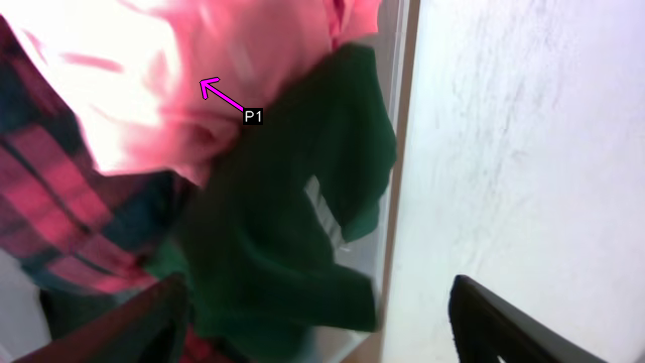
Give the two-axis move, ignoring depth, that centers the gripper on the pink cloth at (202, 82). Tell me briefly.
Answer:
That's 0.055 m to the left and 0.049 m up.
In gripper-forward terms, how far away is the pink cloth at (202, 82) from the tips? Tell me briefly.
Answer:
Estimated 0.086 m.
